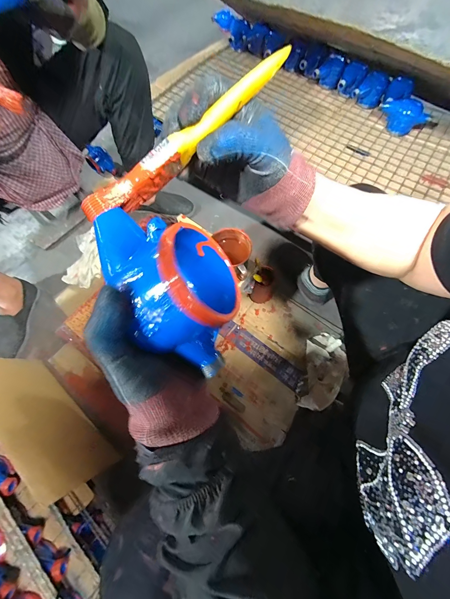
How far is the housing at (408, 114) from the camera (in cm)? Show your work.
Edge pixels: (386, 130), (430, 115)
Physical span across the line of sight ≈ 15.8 cm
Span in pixels = sqrt((430 - 386)^2 + (130 - 115)^2) = 46 px
Focal length ≈ 260 px
Depth = focal length * physical span / span in pixels = 260 * 15.8 / 46 = 89.3 cm
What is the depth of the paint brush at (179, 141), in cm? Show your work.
Edge pixels: (84, 215), (289, 55)
Physical span across the line of sight ≈ 20.2 cm
Span in pixels = sqrt((289 - 84)^2 + (215 - 55)^2) = 260 px
Depth = focal length * physical span / span in pixels = 260 * 20.2 / 260 = 20.2 cm
